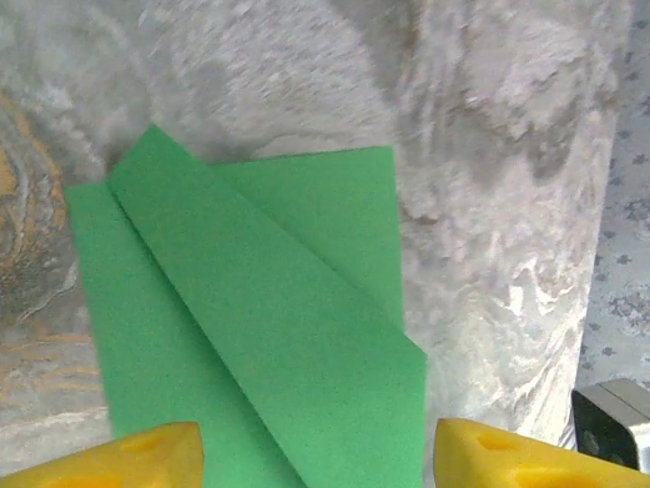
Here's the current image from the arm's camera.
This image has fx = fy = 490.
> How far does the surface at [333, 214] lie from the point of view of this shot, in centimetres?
About 14.1 cm.
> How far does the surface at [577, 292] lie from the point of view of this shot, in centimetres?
About 48.4 cm.
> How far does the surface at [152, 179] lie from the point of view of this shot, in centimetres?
About 11.7 cm.
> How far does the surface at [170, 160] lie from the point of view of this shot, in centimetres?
About 11.8 cm.
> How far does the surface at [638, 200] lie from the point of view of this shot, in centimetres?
About 57.0 cm.
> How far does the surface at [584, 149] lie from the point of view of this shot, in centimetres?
About 41.9 cm.
